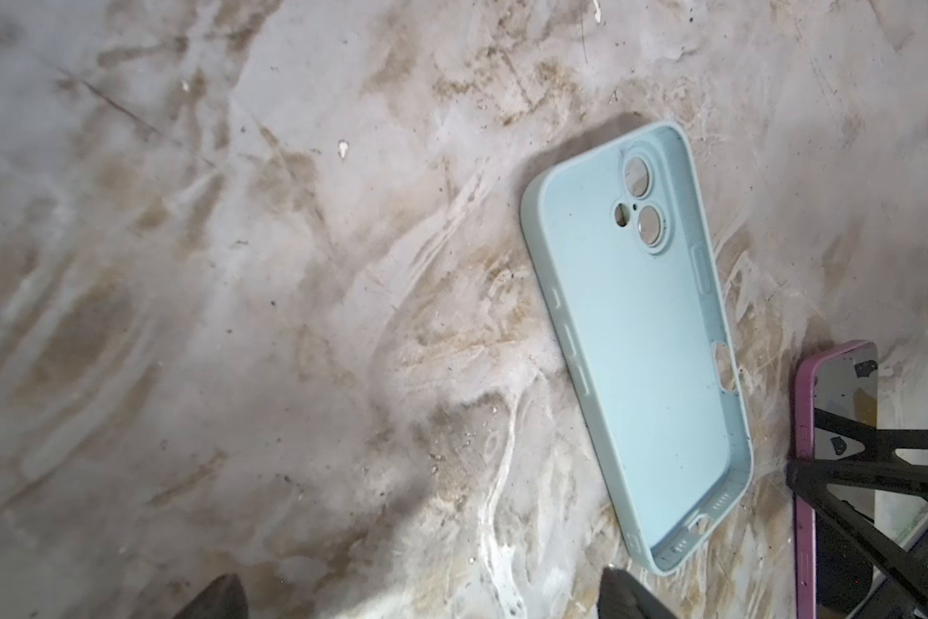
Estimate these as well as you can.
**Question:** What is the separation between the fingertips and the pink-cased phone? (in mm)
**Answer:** 259 mm.

